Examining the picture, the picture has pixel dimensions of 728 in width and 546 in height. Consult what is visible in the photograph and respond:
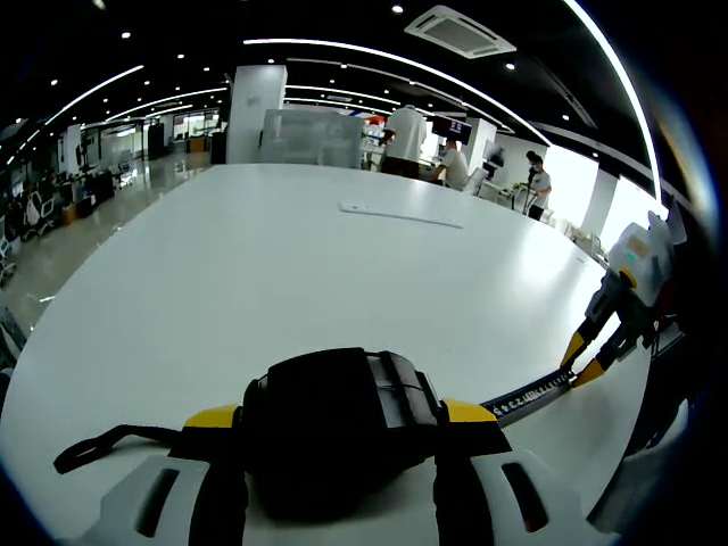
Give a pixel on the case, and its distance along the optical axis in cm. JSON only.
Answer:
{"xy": [342, 427], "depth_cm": 6.2}

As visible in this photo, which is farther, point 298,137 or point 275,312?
point 298,137

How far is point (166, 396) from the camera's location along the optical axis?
0.115 meters

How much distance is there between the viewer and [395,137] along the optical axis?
239.3 cm

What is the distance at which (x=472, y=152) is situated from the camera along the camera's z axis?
182.51 inches

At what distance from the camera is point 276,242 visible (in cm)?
29.9

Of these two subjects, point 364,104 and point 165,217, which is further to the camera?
point 364,104

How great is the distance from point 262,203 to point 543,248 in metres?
0.820

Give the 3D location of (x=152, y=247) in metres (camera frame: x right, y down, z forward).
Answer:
(-0.276, -0.056, 0.246)

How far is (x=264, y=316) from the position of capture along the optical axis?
196 millimetres

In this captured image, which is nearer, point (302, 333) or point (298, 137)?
point (302, 333)

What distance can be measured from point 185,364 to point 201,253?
0.164 m

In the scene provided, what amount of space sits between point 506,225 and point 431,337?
720 millimetres

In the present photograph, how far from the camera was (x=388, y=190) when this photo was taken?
66.2 cm

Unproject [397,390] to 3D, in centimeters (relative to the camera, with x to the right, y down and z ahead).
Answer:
(1.5, 3.4, 7.5)

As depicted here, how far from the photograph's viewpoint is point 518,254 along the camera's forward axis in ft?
1.529

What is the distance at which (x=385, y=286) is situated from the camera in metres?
0.262

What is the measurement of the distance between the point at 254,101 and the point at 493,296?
15.538 feet
